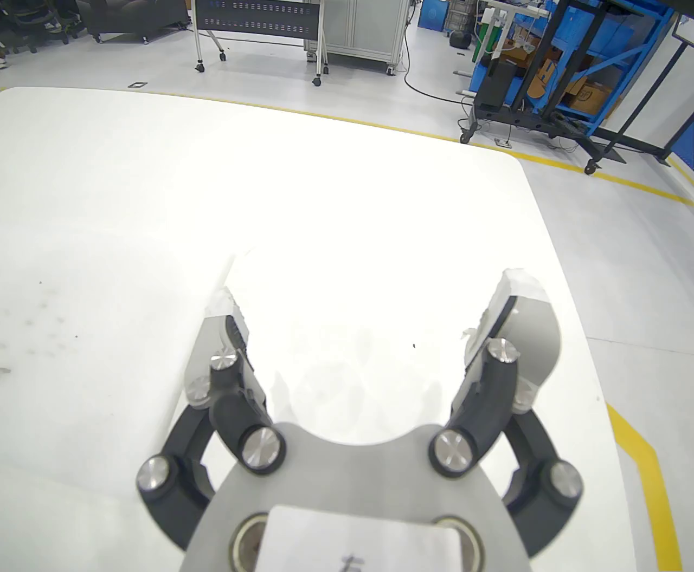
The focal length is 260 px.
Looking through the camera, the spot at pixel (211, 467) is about 15 centimetres away.
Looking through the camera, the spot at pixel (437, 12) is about 426 centimetres away.
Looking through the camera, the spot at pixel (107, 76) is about 211 centimetres away.
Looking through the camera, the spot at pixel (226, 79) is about 225 centimetres away.
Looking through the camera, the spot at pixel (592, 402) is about 21 centimetres away.
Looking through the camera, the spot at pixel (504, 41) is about 211 centimetres away.
